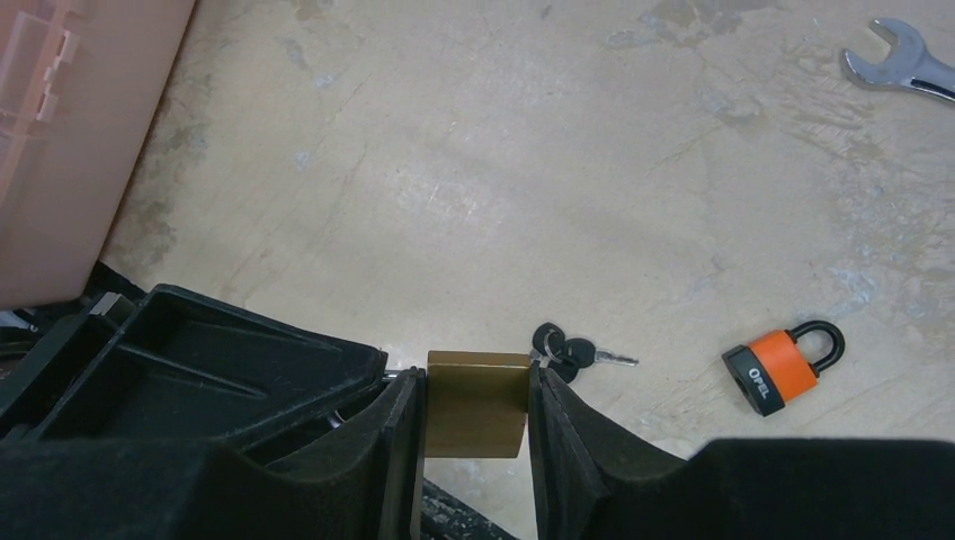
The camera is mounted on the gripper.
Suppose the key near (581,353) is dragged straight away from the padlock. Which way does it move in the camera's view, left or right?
left

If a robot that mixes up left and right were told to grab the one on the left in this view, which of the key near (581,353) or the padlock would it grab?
the padlock

